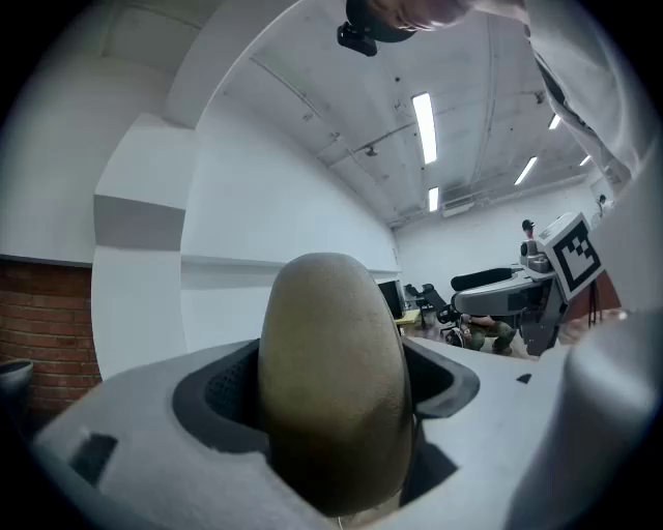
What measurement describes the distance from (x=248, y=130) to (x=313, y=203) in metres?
0.99

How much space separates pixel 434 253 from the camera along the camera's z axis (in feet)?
15.58

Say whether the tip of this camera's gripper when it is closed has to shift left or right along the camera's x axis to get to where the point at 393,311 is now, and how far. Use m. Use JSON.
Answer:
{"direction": "right", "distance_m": 0.786}

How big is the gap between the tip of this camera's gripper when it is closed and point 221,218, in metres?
0.98

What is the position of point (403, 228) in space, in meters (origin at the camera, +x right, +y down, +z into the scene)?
(2.689, -1.337, 5.499)

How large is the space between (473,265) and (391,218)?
3116 millimetres

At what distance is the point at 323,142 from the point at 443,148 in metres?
2.63

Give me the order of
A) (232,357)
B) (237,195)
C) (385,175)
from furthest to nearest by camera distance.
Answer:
(385,175) > (237,195) > (232,357)

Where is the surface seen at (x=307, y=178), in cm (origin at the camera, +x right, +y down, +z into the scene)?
(-29.4, -101.6, 171.2)

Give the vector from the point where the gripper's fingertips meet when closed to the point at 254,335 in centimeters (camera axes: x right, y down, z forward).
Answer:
(-51.9, 42.4, 80.6)

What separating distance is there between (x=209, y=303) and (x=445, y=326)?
3678 mm

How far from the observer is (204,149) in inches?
28.53

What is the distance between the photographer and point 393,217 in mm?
4766

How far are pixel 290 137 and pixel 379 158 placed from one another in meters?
1.75

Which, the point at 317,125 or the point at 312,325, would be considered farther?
the point at 317,125

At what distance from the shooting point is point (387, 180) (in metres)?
3.22

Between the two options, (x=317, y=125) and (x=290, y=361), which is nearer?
(x=290, y=361)

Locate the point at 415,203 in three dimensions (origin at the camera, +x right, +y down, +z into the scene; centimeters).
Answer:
(260.5, -187.7, 433.6)

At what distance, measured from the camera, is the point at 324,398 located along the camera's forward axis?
64 millimetres

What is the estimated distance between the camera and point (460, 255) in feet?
13.92

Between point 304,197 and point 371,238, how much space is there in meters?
1.92

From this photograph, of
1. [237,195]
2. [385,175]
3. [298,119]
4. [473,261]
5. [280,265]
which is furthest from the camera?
[473,261]

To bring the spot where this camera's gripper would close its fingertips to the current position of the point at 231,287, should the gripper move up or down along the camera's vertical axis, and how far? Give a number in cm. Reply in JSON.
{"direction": "down", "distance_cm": 9.7}

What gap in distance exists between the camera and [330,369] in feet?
0.23

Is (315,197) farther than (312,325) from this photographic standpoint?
Yes

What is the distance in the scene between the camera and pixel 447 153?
8.321 ft

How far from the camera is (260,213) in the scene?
103.5 cm
